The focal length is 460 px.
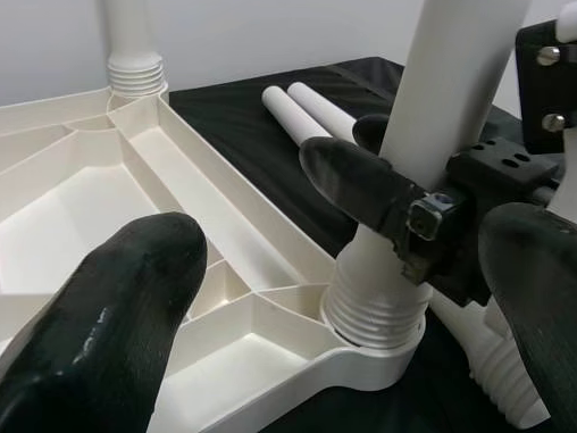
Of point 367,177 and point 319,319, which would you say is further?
point 319,319

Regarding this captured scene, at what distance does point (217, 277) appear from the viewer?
0.280 m

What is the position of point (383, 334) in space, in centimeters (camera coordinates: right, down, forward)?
(4.7, 5.9, 23.6)

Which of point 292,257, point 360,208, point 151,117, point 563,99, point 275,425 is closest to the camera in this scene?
point 563,99

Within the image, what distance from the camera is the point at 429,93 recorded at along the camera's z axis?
0.553 feet

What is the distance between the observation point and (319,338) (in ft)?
0.811

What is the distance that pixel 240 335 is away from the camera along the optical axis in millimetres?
254

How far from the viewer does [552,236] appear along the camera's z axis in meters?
0.078

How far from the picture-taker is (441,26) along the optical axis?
6.27 inches

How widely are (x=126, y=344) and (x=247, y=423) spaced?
0.173 meters

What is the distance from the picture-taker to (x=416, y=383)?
25.6cm

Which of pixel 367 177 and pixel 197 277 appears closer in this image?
pixel 197 277

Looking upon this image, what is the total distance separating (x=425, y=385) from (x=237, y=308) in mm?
110

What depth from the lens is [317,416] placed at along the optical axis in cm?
23.8

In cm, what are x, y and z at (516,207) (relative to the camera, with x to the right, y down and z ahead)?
(4.7, -0.2, 9.5)

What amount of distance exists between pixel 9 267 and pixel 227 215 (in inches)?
5.61

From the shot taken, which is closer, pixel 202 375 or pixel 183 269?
pixel 183 269

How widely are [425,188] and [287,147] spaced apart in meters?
0.296

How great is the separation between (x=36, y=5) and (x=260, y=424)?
0.401 meters

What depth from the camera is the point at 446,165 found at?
0.173 m

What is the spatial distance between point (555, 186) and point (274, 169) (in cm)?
28.1

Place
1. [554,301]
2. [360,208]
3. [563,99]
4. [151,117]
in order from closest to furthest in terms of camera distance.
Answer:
1. [554,301]
2. [563,99]
3. [360,208]
4. [151,117]

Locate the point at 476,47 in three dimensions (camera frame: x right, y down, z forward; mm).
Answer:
(64, -58, 156)
